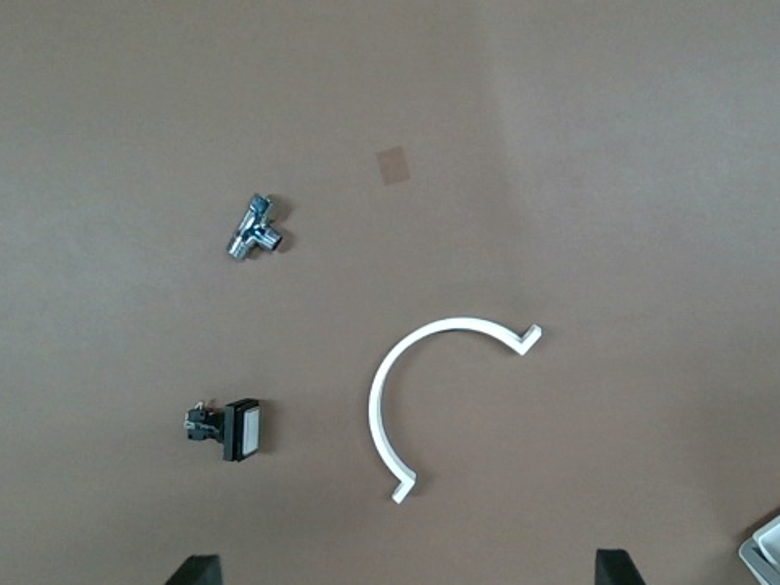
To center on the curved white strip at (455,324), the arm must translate right.
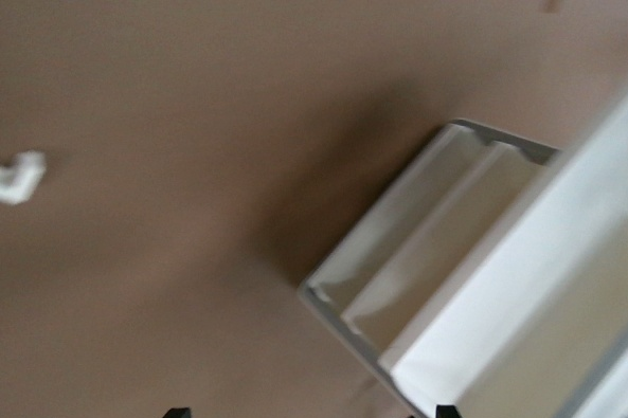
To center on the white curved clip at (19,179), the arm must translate left.
